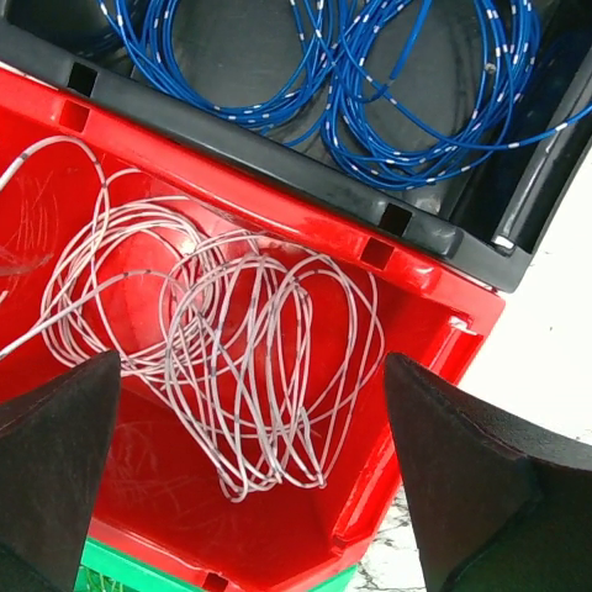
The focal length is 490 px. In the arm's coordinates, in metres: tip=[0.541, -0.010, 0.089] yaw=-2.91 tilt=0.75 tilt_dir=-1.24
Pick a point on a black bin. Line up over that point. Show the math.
Black bin: at (481, 221)
Going straight down, the gripper lands at: (269, 328)
Gap right in the image ~ 0.077 m
Gap up in the image ~ 0.043 m
Image right, in the arm's axes = (cos(yaw), sin(yaw)) = (cos(-2.91), sin(-2.91)) = (-0.973, -0.230)
Image up, in the arm's axes = (-sin(yaw), cos(yaw)) = (0.230, -0.973)
Move = gap right * image right + gap up * image up = 0.077 * (-0.973, -0.230) + 0.043 * (0.230, -0.973) = (-0.065, -0.060) m
New position = tip + move = (0.541, -0.010) + (-0.065, -0.060) = (0.476, -0.070) m
Distance to move = sqrt((-0.065)**2 + (-0.060)**2) = 0.088 m
Lined up to begin with (within 0.02 m)? 0.088 >= 0.02, so no
